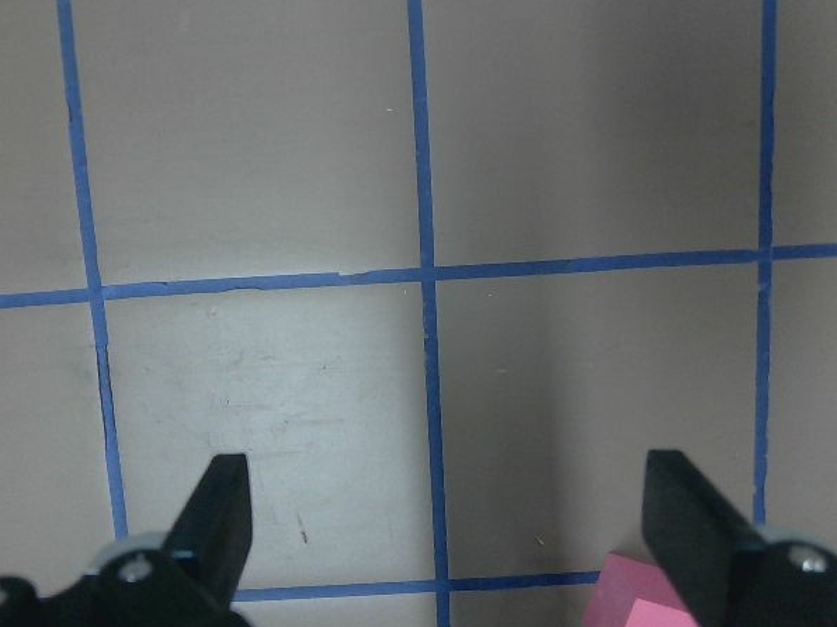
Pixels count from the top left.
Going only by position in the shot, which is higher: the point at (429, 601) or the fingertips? the fingertips
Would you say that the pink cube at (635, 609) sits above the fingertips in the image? no
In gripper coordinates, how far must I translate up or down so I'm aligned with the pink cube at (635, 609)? down: 214 millimeters
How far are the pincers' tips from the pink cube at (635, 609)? approximately 347 millimeters
